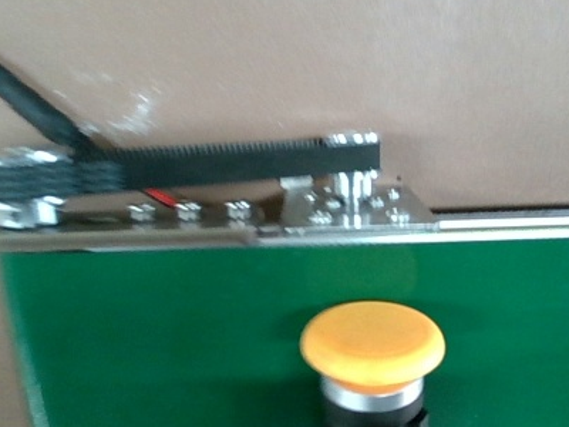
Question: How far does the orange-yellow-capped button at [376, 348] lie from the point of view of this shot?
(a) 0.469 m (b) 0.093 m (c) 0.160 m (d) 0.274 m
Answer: c

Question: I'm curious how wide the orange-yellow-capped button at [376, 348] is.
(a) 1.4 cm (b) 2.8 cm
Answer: b

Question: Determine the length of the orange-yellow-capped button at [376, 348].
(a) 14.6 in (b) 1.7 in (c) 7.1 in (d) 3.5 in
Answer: b

